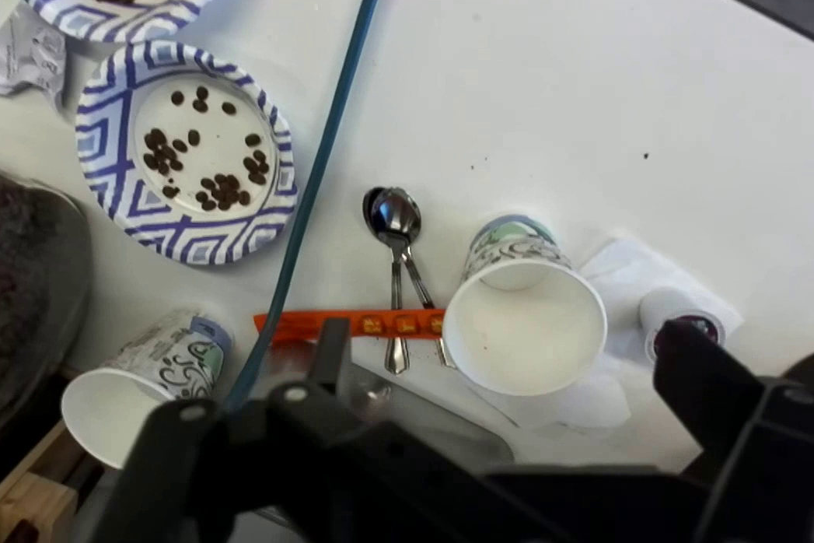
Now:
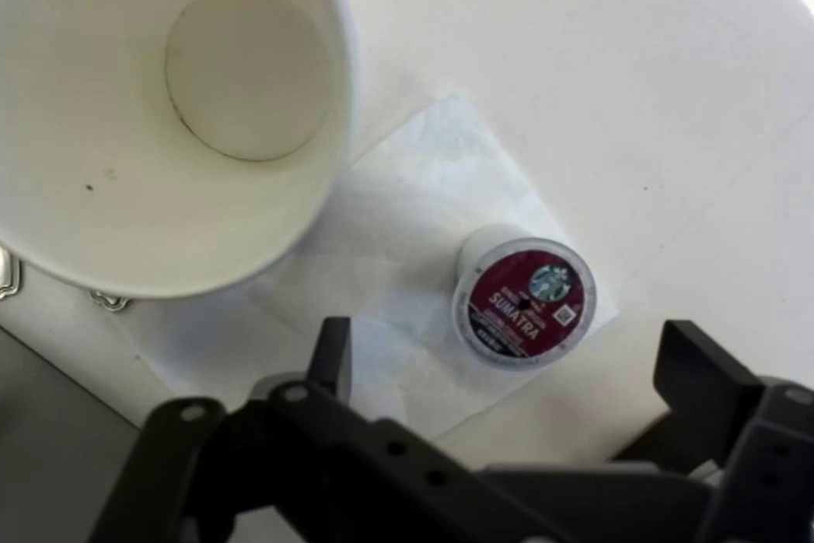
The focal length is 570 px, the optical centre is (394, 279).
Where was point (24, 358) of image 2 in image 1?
[417, 400]
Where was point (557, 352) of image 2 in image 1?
hidden
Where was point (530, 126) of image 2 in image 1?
[668, 237]
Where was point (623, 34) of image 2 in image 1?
[715, 180]
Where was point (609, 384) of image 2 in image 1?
[749, 359]
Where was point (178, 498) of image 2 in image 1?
on the gripper
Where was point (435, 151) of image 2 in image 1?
[615, 262]
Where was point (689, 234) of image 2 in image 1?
[783, 270]
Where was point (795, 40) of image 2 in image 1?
out of view
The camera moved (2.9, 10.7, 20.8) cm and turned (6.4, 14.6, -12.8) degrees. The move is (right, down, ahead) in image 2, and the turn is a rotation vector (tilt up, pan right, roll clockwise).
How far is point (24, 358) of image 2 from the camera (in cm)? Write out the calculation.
Match in image 1: (417, 400)
Lens distortion: small
Corrected for the turn = (417, 400) rotated by (-6.4, -14.6, 12.8) degrees = (232, 458)
Disparity in x = 232 - 24 = 208 px
Pixels from centre = 232 - 394 = -162 px
Depth = (focal length * move right - pixels from centre * move ahead) / disparity = (570 * 2.9 - (-162) * 20.8) / 208 = (1653 - (-3369.6)) / 208 = 5022.6 / 208 = 24.1 cm
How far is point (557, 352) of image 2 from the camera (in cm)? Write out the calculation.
Match in image 1: hidden, so can't triangulate
Depth by eye ~ 20.4 cm
